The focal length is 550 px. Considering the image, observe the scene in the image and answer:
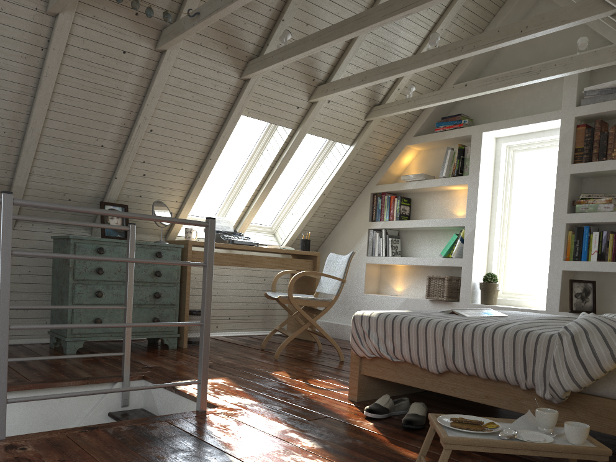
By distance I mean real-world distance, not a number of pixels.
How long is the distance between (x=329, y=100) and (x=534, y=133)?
1560 millimetres

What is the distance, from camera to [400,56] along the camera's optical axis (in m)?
4.25

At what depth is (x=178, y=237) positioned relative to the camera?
461 centimetres

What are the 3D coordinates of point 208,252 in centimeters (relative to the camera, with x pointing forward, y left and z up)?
(230, 42, -9)

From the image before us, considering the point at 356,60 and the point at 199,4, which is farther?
the point at 356,60

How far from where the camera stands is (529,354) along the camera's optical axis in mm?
1915

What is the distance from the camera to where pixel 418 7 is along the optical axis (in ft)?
8.80

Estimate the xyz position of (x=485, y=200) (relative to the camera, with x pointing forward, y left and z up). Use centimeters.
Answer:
(436, -140, 24)

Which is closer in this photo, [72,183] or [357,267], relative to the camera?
[72,183]

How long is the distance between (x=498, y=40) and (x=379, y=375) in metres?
1.87

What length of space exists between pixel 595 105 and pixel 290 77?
2.04 m

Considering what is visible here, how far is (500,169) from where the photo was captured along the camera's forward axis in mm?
4405

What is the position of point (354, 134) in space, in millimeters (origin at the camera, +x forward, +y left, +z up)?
(4637, -387, 787)

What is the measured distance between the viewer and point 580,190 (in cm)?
388

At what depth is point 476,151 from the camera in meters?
4.35

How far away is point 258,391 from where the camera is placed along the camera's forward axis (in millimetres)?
2695

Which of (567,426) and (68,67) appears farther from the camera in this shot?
(68,67)

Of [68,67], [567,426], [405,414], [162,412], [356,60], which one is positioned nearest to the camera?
[567,426]

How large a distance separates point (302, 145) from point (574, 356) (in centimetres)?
343

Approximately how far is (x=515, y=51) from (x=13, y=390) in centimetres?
415

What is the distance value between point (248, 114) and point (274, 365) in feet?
5.86

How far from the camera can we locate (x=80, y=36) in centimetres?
315

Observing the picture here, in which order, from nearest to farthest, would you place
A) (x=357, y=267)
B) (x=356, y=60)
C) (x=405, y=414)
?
1. (x=405, y=414)
2. (x=356, y=60)
3. (x=357, y=267)
